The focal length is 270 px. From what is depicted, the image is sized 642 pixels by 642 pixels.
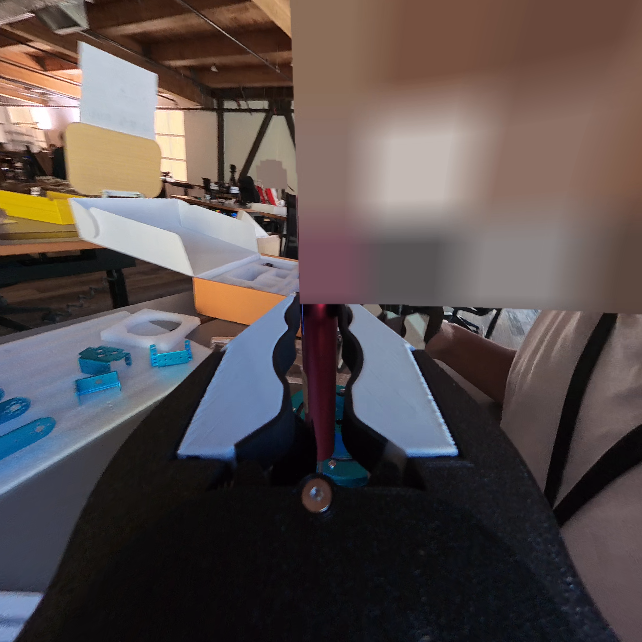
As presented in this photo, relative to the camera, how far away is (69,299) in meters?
2.123

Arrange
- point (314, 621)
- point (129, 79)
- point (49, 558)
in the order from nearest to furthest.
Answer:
point (314, 621) → point (49, 558) → point (129, 79)

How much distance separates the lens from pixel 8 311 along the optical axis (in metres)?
1.575

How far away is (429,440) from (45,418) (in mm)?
396

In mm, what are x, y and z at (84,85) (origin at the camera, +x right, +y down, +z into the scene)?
(-745, -742, 847)

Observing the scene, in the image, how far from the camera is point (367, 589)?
41 mm

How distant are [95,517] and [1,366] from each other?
51.6cm

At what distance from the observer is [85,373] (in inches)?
15.15

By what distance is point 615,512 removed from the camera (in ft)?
0.582

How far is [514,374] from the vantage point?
31.2 cm

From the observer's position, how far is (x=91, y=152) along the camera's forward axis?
37.98 inches

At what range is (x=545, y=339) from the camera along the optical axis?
280 mm

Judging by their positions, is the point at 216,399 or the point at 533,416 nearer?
the point at 216,399

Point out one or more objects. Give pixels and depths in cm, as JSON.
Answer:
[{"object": "open white box", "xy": [167, 236], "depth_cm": 55.3}, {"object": "red screwdriver", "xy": [319, 382], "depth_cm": 14.9}]

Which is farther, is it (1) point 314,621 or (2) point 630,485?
(2) point 630,485

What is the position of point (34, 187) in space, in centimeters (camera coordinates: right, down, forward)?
(-139.5, -65.1, 131.2)

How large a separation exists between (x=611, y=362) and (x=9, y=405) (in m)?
0.586

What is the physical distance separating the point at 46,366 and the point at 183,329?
0.610 feet
